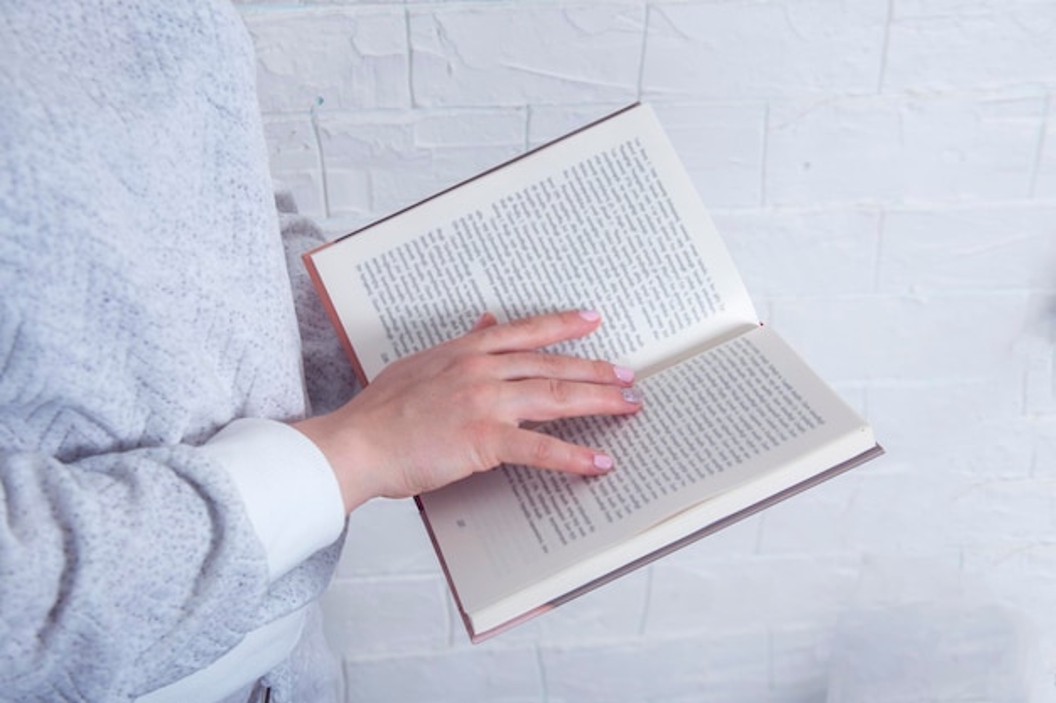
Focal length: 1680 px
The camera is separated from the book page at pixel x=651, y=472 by 81.7 cm.
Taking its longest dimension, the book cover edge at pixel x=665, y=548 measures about 21.7 cm.
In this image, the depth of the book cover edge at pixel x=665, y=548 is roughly 79.7 cm.
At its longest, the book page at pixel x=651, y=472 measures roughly 20.4 cm.
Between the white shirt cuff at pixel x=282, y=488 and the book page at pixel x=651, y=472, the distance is 18.4 cm.
